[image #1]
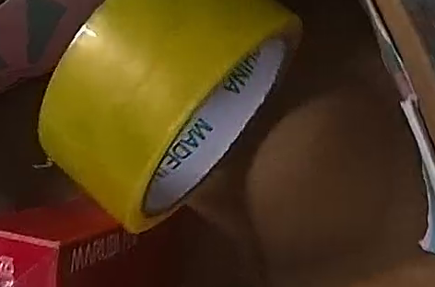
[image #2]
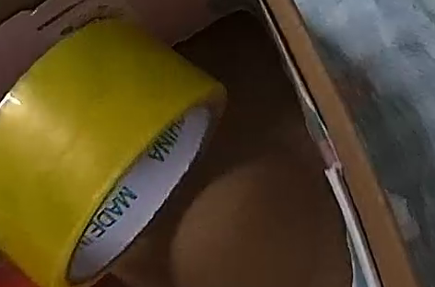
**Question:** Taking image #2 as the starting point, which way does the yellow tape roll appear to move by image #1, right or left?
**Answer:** right

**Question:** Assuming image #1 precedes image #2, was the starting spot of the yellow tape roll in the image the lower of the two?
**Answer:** no

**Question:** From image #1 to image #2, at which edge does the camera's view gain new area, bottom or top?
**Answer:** top

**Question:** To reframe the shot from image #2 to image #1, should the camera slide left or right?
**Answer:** left

